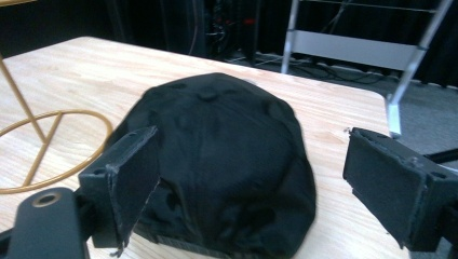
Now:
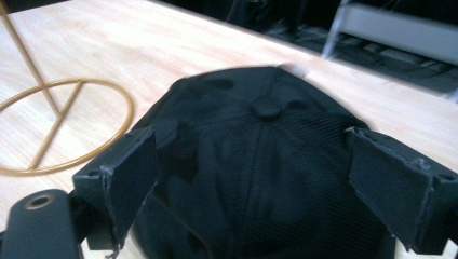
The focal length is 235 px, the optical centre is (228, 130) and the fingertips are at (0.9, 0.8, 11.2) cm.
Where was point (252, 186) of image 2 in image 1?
[202, 141]
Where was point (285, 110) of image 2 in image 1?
[222, 94]
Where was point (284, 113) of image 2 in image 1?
[221, 96]
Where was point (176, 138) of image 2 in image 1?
[150, 123]
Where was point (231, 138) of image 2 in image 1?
[185, 114]
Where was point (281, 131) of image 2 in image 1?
[219, 106]
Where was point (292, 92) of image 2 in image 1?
[227, 84]
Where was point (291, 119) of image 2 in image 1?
[225, 99]
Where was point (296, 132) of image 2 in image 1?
[230, 106]
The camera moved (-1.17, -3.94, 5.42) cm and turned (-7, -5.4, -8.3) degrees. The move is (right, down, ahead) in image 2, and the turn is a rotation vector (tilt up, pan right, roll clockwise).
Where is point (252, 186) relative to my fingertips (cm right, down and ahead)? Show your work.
Match in image 1: (202, 141)
Lens distortion: small
Without the rotation = (202, 141) rotated by (7, 5.4, 8.3) degrees = (225, 110)
Shift in y = 110 − 186 = -76 px
Pixels from centre = 110 − 130 = -20 px
Depth = (focal length × move down − pixels from centre × move ahead) ÷ shift = (235 × (-3.94) − (-20) × 5.42) ÷ (-76) = (-925.9 − (-108.4)) ÷ (-76) = -817.5 ÷ (-76) = 10.8 cm
Right of the camera = (x − centre x) × depth ÷ focal length = (252 − 228) × 10.8 ÷ 235 = 1.1 cm
Down from the camera = (y − centre y) × depth ÷ focal length = (186 − 130) × 10.8 ÷ 235 = 2.6 cm
Offset = (right, down, depth) − fingertips = (1.1, 2.6, 10.8) − (0.9, 0.8, 11.2) = (0.2, 1.8, -0.4) cm
Between the fingers? maybe
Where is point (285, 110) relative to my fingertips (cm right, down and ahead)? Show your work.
Match in image 1: (222, 94)
Lens distortion: small
Without the rotation = (222, 94) rotated by (7, 5.4, 8.3) degrees = (252, 65)
Shift in y = 65 − 110 = -45 px
Pixels from centre = 65 − 130 = -65 px
Depth = (focal length × move down − pixels from centre × move ahead) ÷ shift = (235 × (-3.94) − (-65) × 5.42) ÷ (-45) = (-925.9 − (-352.3)) ÷ (-45) = -573.6 ÷ (-45) = 12.7 cm
Right of the camera = (x − centre x) × depth ÷ focal length = (285 − 228) × 12.7 ÷ 235 = 3.1 cm
Down from the camera = (y − centre y) × depth ÷ focal length = (110 − 130) × 12.7 ÷ 235 = -1.1 cm
Offset = (right, down, depth) − fingertips = (3.1, -1.1, 12.7) − (0.9, 0.8, 11.2) = (2.2, -1.9, 1.5) cm
Between the fingers? no
